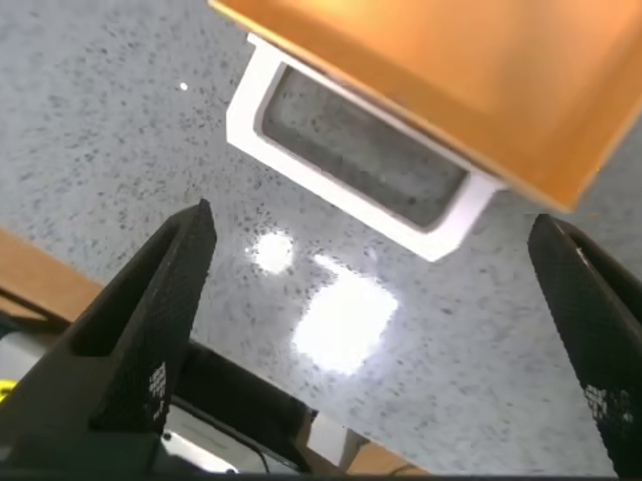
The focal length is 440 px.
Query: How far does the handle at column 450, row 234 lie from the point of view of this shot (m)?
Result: 0.234 metres
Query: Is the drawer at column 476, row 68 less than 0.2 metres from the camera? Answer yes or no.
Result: No
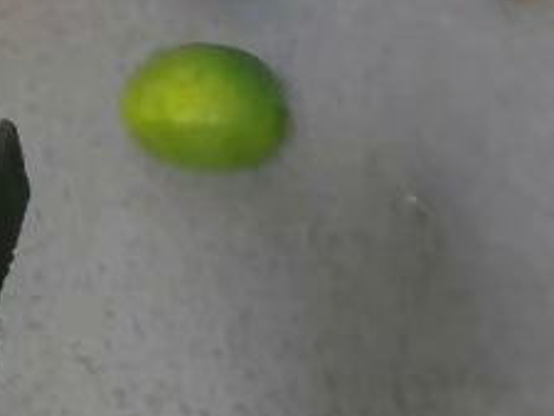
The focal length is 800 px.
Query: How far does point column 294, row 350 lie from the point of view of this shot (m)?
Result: 0.401 metres
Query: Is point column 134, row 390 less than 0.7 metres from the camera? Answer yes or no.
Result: Yes
